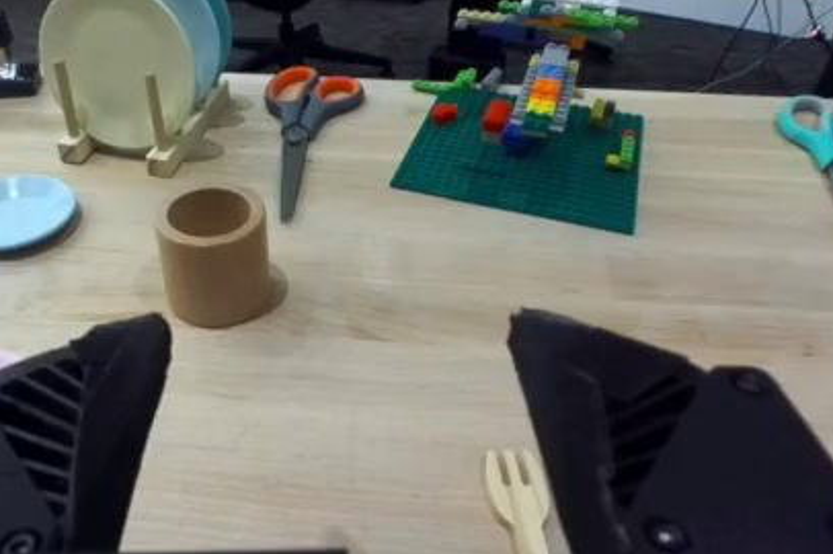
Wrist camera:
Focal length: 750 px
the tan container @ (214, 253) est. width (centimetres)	5.6
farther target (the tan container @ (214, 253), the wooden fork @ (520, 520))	tan container
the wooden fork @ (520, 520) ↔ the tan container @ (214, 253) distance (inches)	7.4
